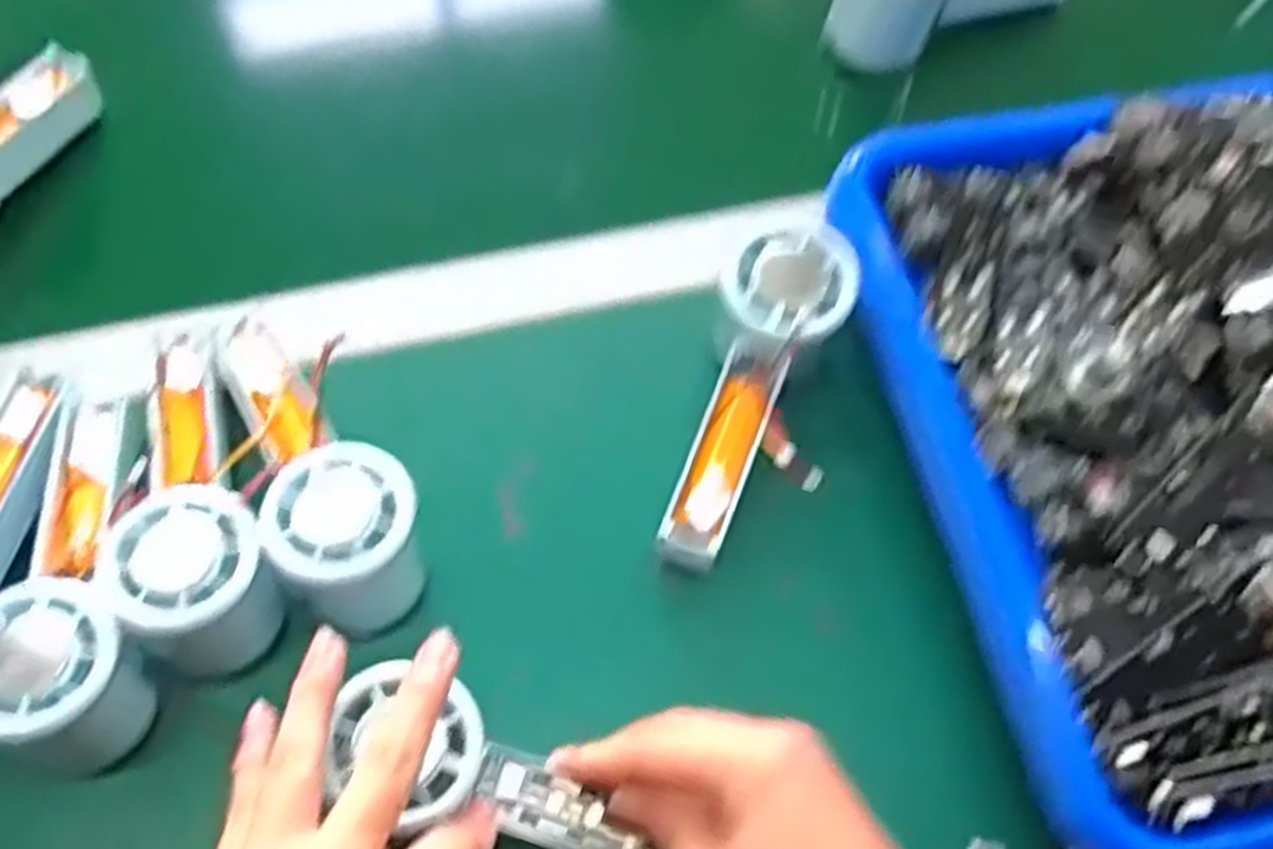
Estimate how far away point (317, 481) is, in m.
0.41
